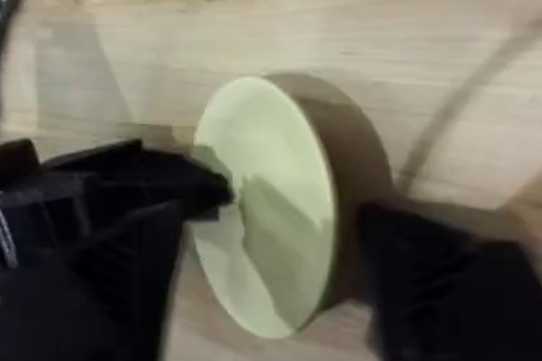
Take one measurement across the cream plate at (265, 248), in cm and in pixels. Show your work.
Real size ≈ 11.2 cm
Edges: (264, 80), (264, 336)
Size in the image = 336 - 80 = 256 px
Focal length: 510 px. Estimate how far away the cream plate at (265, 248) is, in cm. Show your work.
Distance from the camera = focal length × real size / size in the image = 510 × 11.2 / 256 = 22.3 cm
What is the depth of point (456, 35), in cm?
18.6
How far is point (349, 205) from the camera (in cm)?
22.1
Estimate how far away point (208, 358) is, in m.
0.287
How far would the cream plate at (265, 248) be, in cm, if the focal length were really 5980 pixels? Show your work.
Distance from the camera = focal length × real size / size in the image = 5980 × 11.2 / 256 = 261.6 cm
